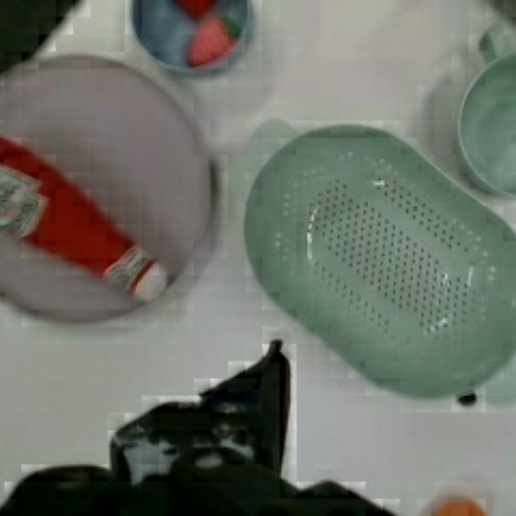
In this photo, the way the red ketchup bottle must go, left or right, to reach the strainer is right.
In this shot, the vertical image direction of the strainer with respect to the red ketchup bottle is down.
